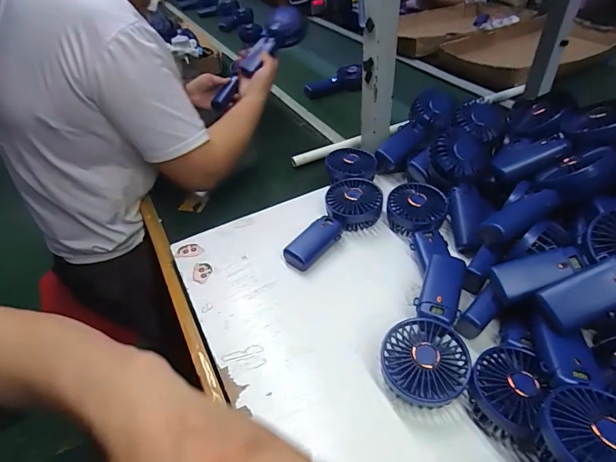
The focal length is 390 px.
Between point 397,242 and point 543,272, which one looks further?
point 397,242

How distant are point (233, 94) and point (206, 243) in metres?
0.50

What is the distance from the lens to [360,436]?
1.266 feet

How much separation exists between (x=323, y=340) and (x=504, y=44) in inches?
55.67

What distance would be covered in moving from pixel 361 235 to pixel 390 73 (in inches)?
10.45

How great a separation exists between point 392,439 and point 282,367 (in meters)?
0.14

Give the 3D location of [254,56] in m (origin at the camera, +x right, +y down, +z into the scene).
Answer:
(-0.117, -0.380, 0.855)

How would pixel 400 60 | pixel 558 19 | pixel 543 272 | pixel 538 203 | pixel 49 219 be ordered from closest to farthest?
pixel 543 272 < pixel 538 203 < pixel 49 219 < pixel 558 19 < pixel 400 60

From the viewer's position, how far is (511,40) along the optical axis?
4.613ft

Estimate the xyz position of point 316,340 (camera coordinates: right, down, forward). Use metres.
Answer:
(0.010, 0.129, 0.466)

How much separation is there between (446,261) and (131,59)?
1.715 feet

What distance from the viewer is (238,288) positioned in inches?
20.94

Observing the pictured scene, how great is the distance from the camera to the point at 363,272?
0.53 m

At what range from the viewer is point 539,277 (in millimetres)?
416

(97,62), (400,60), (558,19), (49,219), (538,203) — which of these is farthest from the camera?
(400,60)

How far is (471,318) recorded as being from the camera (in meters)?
0.43

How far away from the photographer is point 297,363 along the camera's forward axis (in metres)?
0.45

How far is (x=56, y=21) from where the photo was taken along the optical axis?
0.52 meters

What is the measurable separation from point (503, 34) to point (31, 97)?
1.48 meters

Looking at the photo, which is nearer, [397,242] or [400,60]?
[397,242]

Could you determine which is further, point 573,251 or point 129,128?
point 129,128

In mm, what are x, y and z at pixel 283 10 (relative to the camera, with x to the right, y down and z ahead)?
(-53, -487, 870)

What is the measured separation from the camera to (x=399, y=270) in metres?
0.53
